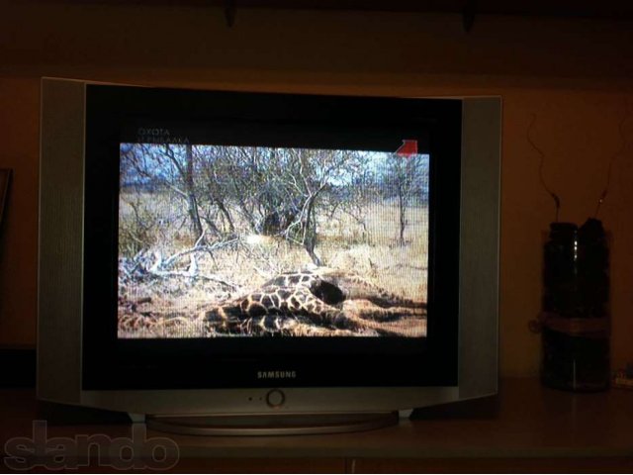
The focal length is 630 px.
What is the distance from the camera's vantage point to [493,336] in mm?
1393

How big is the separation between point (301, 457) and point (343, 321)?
0.29 meters

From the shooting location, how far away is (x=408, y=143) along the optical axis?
1.37 metres

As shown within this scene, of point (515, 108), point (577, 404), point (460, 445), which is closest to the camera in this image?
point (460, 445)

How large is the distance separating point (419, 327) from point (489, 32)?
0.91 metres

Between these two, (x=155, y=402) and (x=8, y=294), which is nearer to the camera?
(x=155, y=402)

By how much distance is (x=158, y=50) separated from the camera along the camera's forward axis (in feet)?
5.66

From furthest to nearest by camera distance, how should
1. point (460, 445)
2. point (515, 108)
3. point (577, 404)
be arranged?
point (515, 108), point (577, 404), point (460, 445)

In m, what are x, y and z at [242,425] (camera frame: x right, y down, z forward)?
(-0.15, 0.38, 1.29)

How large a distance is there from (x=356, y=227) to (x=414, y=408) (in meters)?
0.41

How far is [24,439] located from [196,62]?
1.04 metres

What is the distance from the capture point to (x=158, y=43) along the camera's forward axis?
173cm

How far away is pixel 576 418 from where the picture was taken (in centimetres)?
137

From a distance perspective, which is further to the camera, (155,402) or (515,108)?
(515,108)

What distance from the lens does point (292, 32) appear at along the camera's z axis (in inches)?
68.7

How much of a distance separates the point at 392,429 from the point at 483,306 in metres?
0.33

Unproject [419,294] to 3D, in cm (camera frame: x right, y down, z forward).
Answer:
(22, 12, 137)

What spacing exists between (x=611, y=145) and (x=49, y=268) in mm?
1505

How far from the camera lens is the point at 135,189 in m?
1.30

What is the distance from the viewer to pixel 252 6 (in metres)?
1.73

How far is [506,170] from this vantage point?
1.78 metres

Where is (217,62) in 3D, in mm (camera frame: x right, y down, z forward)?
(-273, -479, 1734)

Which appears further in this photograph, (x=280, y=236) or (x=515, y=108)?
(x=515, y=108)
